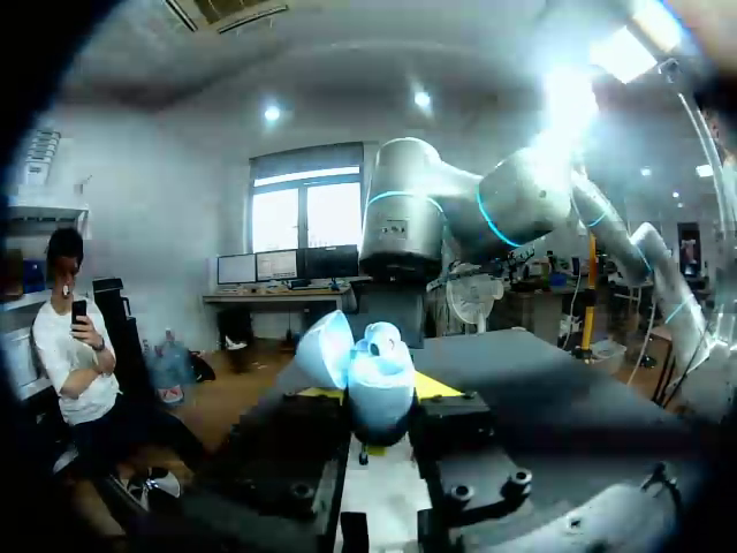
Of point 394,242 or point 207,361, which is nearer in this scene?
point 394,242

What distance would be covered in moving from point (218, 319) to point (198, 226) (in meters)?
1.160

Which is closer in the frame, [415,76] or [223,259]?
[415,76]

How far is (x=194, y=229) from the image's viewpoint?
213.9cm

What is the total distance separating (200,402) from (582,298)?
2997 mm

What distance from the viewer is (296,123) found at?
7.466 feet

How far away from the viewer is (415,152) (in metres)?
0.275

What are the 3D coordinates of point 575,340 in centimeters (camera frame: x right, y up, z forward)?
(144.1, -43.1, 131.4)

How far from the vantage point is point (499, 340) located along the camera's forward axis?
24.12 inches

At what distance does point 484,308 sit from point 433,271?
1.025 meters

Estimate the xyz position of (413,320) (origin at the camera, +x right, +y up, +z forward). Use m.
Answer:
(0.033, -0.037, 0.228)

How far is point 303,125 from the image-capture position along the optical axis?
91.34 inches

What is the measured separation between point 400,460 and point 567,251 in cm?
351.0

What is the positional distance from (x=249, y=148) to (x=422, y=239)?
3.303 meters

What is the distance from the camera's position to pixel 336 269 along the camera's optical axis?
2.565 meters

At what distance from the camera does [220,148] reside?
2.288 metres

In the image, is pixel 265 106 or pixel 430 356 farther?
pixel 265 106

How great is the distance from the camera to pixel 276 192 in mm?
2951

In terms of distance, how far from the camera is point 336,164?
9.261ft

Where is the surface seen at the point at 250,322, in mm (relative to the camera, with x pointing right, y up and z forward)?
(-1620, -505, 2717)

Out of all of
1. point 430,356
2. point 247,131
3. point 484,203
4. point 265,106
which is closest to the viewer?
point 484,203

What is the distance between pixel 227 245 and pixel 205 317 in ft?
3.297

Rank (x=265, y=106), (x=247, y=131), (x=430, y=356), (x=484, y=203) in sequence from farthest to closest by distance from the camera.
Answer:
(x=247, y=131), (x=265, y=106), (x=430, y=356), (x=484, y=203)
